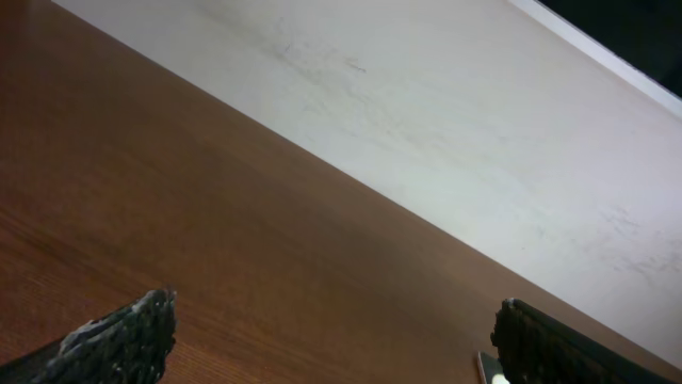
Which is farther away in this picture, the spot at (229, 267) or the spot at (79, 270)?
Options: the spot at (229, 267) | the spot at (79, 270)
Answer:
the spot at (229, 267)
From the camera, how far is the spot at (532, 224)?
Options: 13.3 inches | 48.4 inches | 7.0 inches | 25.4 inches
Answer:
25.4 inches
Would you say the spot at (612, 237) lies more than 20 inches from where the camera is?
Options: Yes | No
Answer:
Yes
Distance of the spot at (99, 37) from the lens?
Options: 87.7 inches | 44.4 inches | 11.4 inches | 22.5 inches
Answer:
22.5 inches
